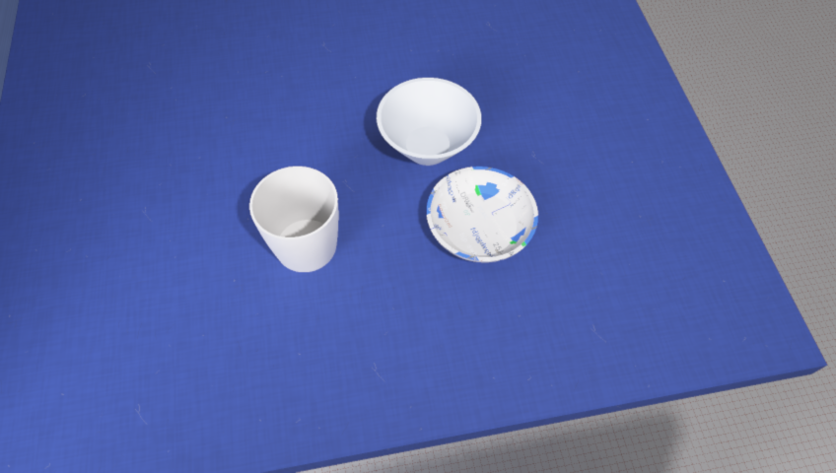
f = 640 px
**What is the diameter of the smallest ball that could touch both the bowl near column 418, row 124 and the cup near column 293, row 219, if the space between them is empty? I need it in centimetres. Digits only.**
8

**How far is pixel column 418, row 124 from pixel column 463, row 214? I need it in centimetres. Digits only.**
12

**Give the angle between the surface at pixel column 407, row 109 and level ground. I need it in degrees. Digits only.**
60

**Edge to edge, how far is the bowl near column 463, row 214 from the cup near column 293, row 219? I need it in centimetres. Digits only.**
8

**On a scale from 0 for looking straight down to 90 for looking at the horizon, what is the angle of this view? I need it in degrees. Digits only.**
30

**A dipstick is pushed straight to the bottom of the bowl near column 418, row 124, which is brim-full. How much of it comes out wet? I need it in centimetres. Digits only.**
4

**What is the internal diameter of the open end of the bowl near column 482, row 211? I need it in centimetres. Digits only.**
10

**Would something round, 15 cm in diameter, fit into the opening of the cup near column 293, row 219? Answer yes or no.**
No.

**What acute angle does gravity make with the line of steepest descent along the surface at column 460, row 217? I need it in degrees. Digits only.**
90

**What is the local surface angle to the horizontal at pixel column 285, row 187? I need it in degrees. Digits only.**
85

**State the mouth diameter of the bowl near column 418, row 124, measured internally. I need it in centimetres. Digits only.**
10

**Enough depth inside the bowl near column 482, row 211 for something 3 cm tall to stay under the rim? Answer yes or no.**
No.

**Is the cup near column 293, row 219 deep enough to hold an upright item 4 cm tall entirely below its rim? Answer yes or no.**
Yes.

